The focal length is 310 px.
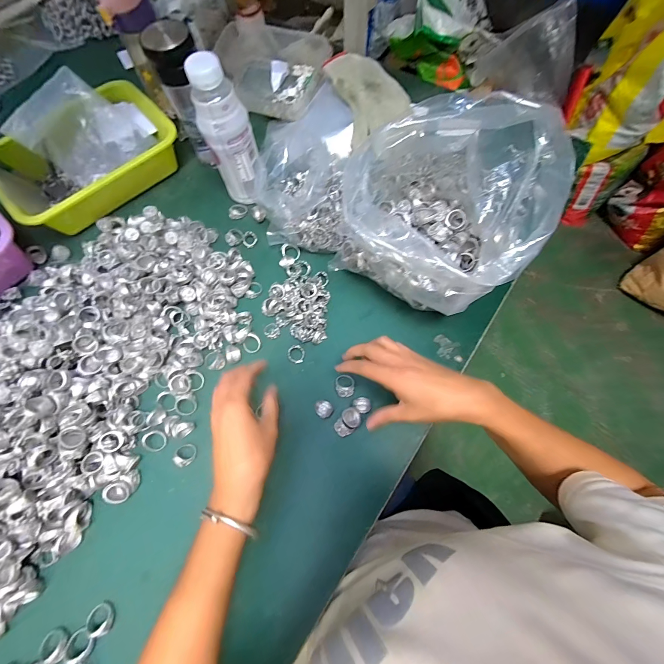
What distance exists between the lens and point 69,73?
502mm

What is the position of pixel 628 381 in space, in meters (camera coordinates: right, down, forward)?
(1.036, 0.173, 1.097)

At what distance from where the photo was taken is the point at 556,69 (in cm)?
107.5

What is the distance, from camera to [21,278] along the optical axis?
47.7 centimetres

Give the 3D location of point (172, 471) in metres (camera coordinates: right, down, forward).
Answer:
(-0.201, 0.176, 0.396)

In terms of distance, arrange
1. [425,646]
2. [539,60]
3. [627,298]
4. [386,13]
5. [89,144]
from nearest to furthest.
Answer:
[425,646]
[89,144]
[539,60]
[627,298]
[386,13]

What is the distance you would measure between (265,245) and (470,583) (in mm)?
469

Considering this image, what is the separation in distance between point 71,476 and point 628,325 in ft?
5.668

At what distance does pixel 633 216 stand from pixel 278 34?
1.530m

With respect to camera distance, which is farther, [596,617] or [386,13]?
[386,13]

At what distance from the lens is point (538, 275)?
47.13 inches

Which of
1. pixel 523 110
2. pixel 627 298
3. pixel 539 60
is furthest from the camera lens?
pixel 627 298

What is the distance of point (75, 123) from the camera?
50.1 cm

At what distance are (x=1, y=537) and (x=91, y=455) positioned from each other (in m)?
0.119

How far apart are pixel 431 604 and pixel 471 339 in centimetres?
31.8

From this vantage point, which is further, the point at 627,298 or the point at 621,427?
the point at 627,298

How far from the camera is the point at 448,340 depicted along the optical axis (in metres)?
0.434

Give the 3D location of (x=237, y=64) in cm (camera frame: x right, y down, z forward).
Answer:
(-18.8, -53.2, 62.3)

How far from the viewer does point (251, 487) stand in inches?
10.67

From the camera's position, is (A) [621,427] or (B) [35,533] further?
(A) [621,427]

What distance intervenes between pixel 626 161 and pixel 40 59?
1790 mm

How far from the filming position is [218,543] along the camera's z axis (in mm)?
262

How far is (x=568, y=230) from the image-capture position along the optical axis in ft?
4.502
